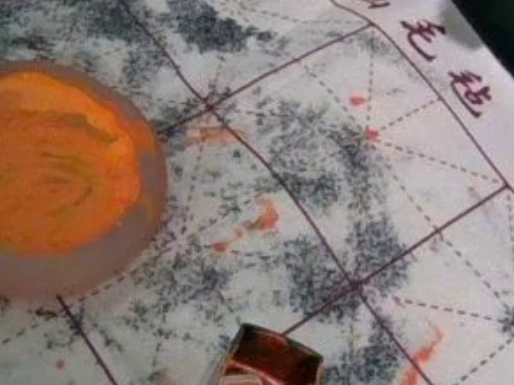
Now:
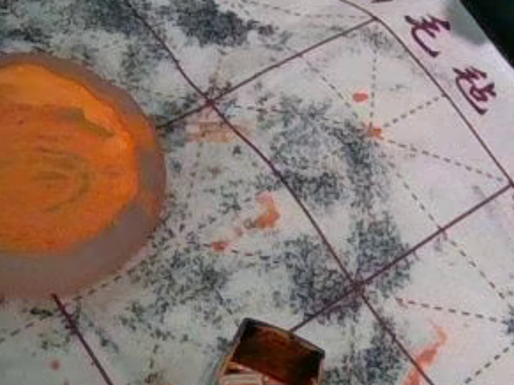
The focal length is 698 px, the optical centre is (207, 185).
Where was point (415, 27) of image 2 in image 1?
[412, 32]
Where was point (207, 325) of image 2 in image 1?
[208, 324]
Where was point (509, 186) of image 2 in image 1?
[504, 187]
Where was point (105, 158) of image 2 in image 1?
[107, 162]
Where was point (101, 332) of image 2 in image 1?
[105, 332]
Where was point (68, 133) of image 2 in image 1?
[71, 138]
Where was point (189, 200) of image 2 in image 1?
[190, 203]
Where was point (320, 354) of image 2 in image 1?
[318, 358]
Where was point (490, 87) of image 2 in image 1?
[485, 90]
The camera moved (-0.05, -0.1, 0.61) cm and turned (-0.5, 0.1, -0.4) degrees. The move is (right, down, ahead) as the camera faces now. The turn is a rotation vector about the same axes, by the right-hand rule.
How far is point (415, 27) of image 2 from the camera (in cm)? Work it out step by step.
Same point in image 1: (412, 32)
Lens distortion: small
With the camera's turn undone = (412, 32) rotated by (0.5, -0.1, 0.4) degrees = (412, 27)
Parallax in x = 412 - 415 = -3 px, too small to triangulate
Depth by eye ≈ 33.6 cm
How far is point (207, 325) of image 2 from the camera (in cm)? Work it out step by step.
Same point in image 1: (208, 324)
Lens distortion: small
With the camera's turn undone = (208, 324) rotated by (0.5, -0.1, 0.4) degrees = (206, 318)
Parallax in y = 318 - 325 = -7 px, too small to triangulate
Depth by eye ≈ 24.3 cm
